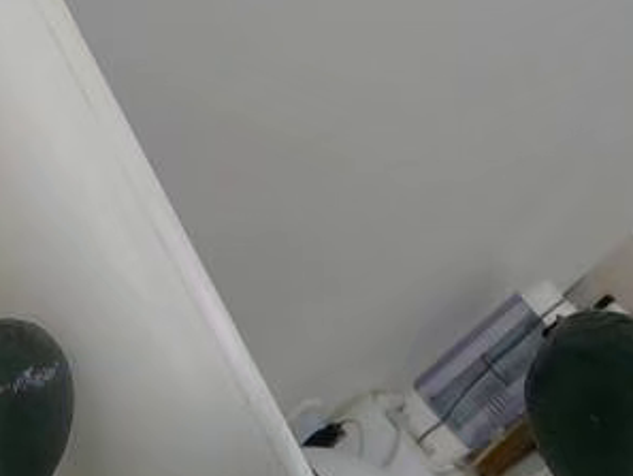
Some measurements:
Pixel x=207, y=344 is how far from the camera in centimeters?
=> Estimated at 10.2 cm.
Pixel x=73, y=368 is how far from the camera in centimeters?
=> Estimated at 9.8 cm.
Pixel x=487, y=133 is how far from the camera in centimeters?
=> Estimated at 90.1 cm.
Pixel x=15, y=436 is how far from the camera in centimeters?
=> Estimated at 7.7 cm.
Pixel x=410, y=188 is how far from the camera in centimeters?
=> Estimated at 88.8 cm.
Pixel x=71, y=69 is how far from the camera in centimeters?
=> Estimated at 10.5 cm.
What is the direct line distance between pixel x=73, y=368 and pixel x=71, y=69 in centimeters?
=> Approximately 3.6 cm.
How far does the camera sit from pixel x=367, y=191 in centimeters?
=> Around 85.3 cm.
